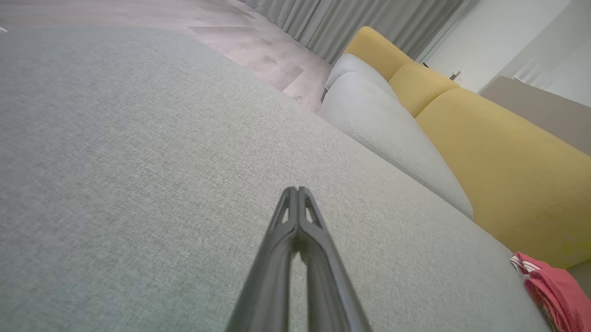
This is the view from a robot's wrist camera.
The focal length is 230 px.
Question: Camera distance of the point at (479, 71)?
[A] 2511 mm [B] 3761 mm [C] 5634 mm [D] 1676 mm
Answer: [D] 1676 mm

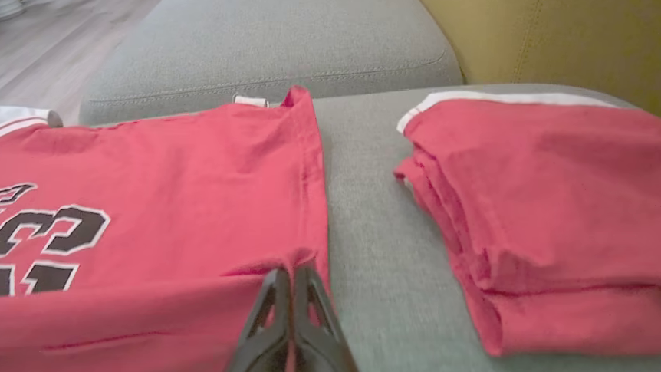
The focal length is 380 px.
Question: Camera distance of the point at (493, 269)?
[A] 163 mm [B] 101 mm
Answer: [A] 163 mm

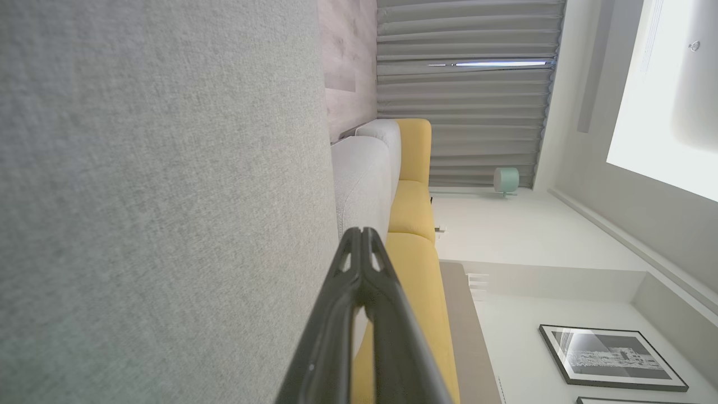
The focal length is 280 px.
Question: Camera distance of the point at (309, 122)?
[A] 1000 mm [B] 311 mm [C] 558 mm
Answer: [B] 311 mm

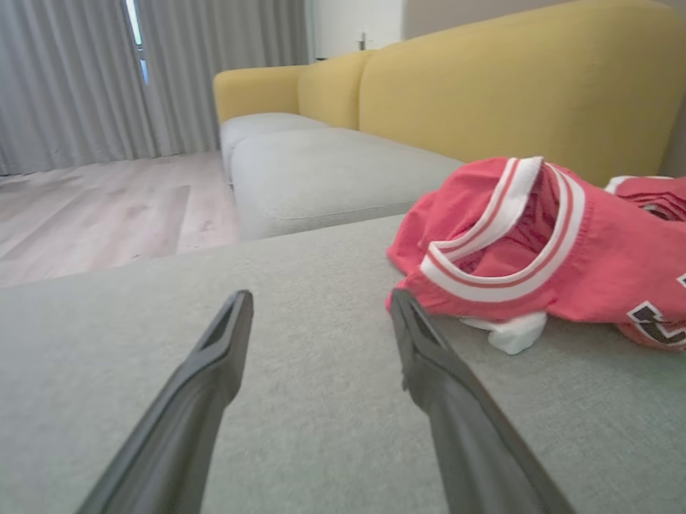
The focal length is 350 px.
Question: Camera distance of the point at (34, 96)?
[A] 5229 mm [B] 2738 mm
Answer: [B] 2738 mm

